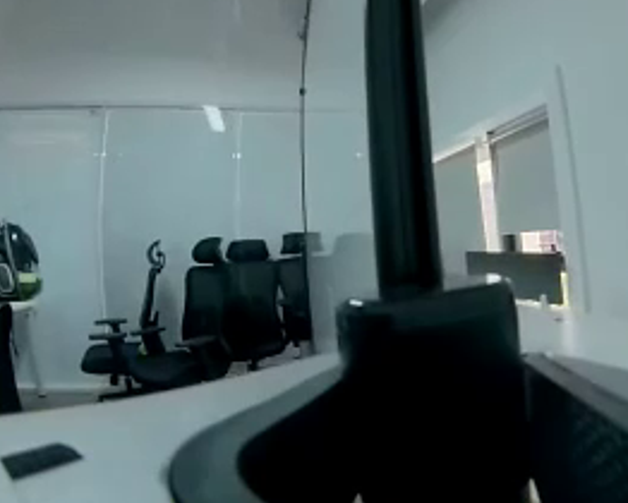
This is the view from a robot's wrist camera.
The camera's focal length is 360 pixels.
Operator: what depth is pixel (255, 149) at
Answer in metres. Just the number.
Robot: 3.357
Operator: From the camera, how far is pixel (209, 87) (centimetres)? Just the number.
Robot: 328.4
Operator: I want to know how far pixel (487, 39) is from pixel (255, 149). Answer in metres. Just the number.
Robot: 2.273
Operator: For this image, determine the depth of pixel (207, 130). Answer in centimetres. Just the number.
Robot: 330.9
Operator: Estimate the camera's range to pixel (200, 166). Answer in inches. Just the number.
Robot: 130.9
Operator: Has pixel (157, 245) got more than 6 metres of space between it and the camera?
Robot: nope
